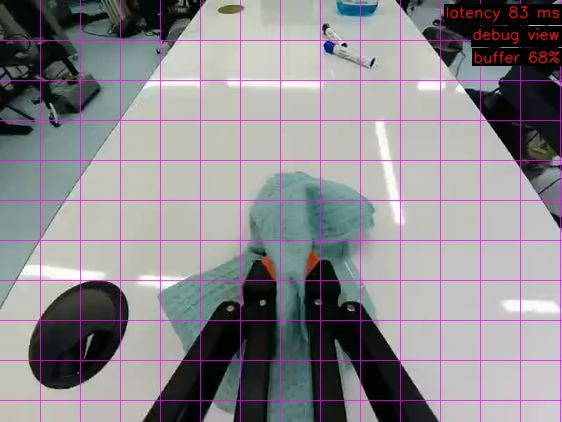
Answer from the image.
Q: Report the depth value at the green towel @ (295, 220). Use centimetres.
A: 15.1 cm
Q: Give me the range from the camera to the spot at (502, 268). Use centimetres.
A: 21.1 cm
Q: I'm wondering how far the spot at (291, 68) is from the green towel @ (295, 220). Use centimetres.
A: 40.2 cm
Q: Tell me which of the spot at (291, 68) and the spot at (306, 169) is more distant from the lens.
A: the spot at (291, 68)
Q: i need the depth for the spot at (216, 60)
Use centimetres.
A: 43.1 cm
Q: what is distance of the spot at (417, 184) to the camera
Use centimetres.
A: 26.7 cm
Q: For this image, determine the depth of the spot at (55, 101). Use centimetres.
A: 153.7 cm
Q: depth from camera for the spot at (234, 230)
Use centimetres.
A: 23.2 cm
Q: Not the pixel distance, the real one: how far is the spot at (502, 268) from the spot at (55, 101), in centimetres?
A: 260.5 cm
